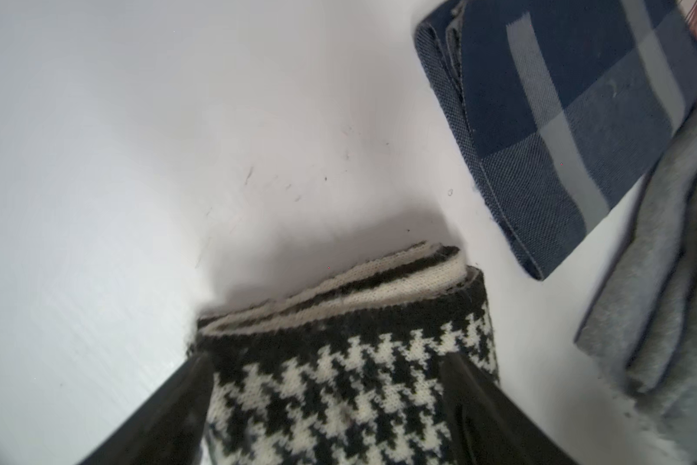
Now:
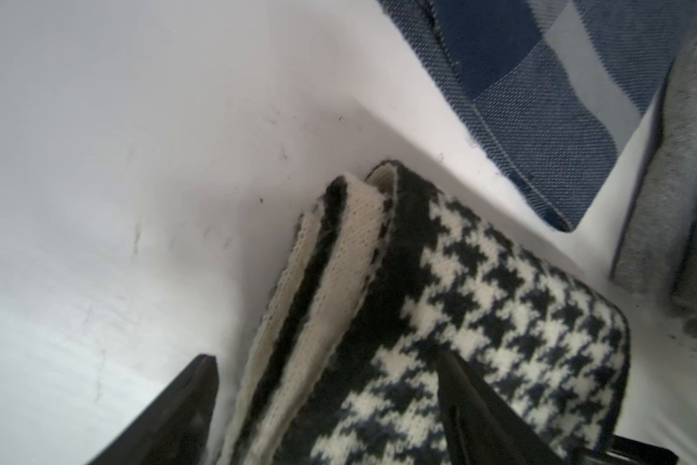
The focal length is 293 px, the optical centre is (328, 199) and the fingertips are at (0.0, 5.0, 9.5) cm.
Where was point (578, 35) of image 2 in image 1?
[565, 137]
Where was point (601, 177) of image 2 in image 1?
[570, 243]
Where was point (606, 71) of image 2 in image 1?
[585, 168]
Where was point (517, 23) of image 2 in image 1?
[520, 116]
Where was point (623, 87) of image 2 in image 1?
[596, 182]
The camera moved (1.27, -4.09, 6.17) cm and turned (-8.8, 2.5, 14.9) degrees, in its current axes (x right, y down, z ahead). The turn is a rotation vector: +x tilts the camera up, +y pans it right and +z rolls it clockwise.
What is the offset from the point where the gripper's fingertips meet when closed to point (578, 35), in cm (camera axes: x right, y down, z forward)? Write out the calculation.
Same point in image 1: (565, 137)
Lens distortion: small
Corrected for the turn = (565, 137) rotated by (8.8, -2.5, -14.9) degrees = (528, 31)
Shift in x = 528 − 578 = -50 px
Pixels from centre = 528 − 328 = 200 px
Depth = (focal length × move right − pixels from centre × move ahead) / shift = (293 × 1.27 − 200 × 6.17) / (-50) = (372.11 − 1234) / (-50) = -861.89 / (-50) = 17.2 cm
Right of the camera ≈ 14.7 cm
Down from the camera ≈ -9.0 cm
Offset = (right, down, depth) − fingertips = (14.7, -9.0, 17.2) − (0.0, 5.0, 9.5) = (14.7, -14.0, 7.7) cm
Is that point where the fingertips would close? no
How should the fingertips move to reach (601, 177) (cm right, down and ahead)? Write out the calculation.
Same point in image 1: (570, 243)
Lens distortion: small
Corrected for the turn = (570, 243) rotated by (8.8, -2.5, -14.9) degrees = (548, 137)
Shift in x = 548 − 601 = -53 px
Pixels from centre = 548 − 328 = 220 px
Depth = (focal length × move right − pixels from centre × move ahead) / shift = (293 × 1.27 − 220 × 6.17) / (-53) = (372.11 − 1357.4) / (-53) = -985.29 / (-53) = 18.6 cm
Right of the camera = (x − centre x) × depth / focal length = (601 − 328) × 18.6 / 293 = 17.3 cm
Down from the camera = (y − centre y) × depth / focal length = (177 − 199) × 18.6 / 293 = -1.4 cm
Offset = (right, down, depth) − fingertips = (17.3, -1.4, 18.6) − (0.0, 5.0, 9.5) = (17.3, -6.4, 9.1) cm
Is that point where the fingertips would close? no
